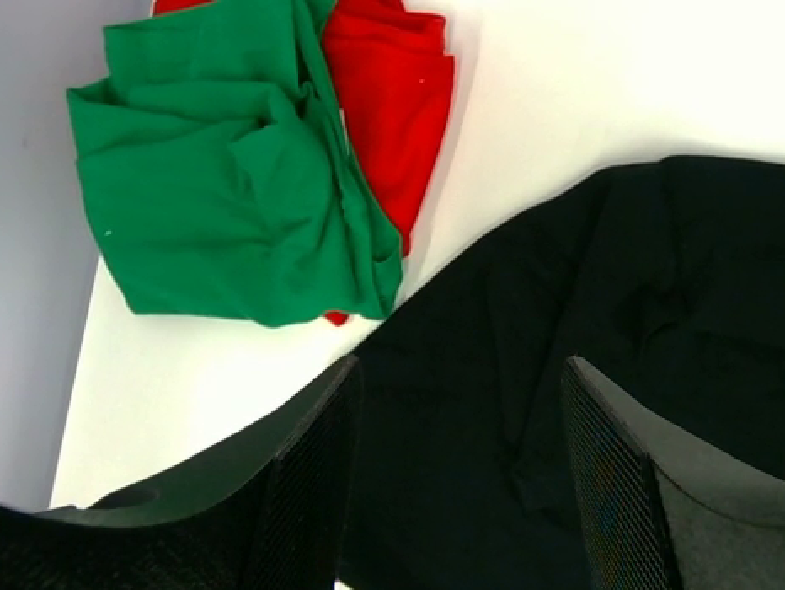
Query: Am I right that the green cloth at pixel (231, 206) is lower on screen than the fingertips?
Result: No.
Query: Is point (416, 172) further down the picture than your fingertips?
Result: No.
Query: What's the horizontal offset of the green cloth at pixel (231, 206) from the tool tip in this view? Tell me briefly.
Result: 6 in to the left or so.
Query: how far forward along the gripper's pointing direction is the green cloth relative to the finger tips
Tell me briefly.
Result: 10 in along the approach axis.
